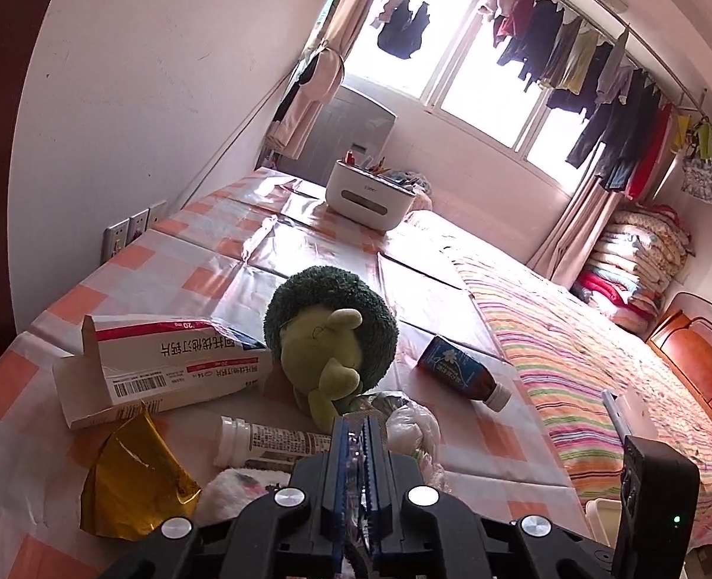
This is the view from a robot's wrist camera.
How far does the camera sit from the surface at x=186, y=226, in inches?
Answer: About 18.5 inches
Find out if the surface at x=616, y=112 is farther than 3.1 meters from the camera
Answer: No
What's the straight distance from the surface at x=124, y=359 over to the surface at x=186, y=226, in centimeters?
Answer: About 32.8 centimeters
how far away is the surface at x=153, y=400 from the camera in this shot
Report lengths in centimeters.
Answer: About 19.1 centimeters
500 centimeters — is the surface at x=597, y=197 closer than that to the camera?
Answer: Yes
